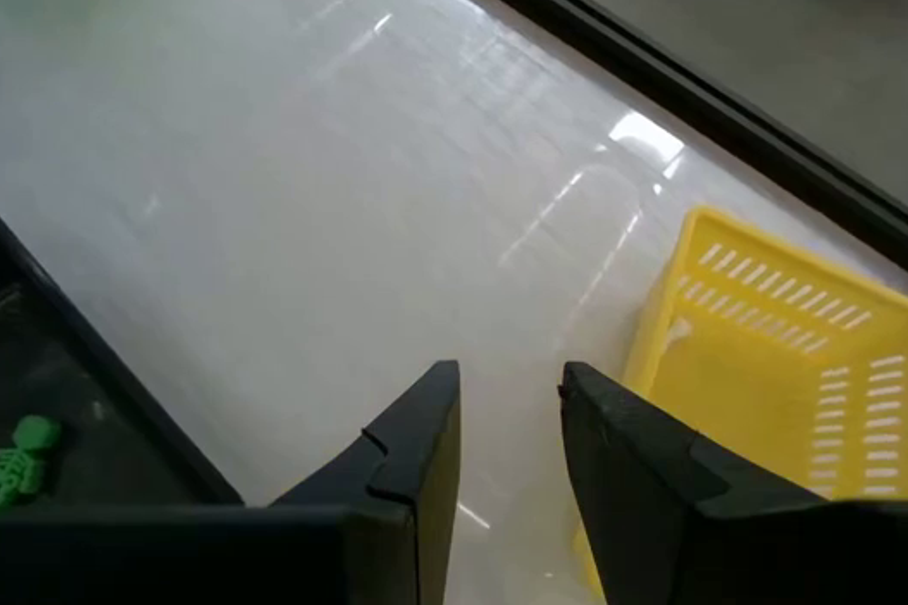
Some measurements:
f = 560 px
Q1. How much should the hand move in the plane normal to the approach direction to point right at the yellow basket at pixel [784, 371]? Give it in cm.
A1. 14 centimetres to the right; 7 centimetres down

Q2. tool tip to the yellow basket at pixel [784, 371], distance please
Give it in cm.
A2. 21 centimetres

